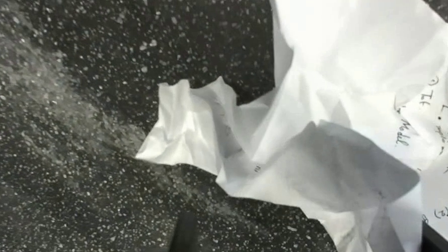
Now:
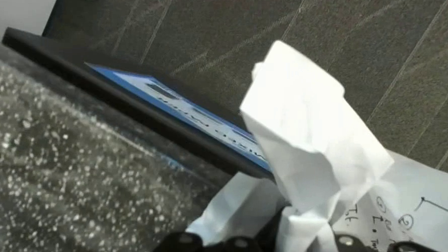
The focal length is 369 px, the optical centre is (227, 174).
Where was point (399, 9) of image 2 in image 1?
out of view
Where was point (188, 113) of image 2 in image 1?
out of view
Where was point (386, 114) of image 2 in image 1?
out of view
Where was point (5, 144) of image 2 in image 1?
out of view
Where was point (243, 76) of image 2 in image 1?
out of view
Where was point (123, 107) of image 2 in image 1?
out of view
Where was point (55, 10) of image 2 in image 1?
out of view
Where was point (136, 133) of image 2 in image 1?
out of view
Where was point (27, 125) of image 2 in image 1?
out of view
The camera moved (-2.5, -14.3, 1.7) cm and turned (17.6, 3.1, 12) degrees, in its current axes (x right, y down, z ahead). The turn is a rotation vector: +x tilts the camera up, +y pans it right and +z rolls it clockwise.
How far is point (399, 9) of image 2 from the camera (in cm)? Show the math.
Same point in image 1: out of view, so can't triangulate
Estimated depth ≈ 93.4 cm
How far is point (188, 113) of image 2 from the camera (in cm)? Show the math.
Same point in image 1: out of view, so can't triangulate
Estimated depth ≈ 44.2 cm
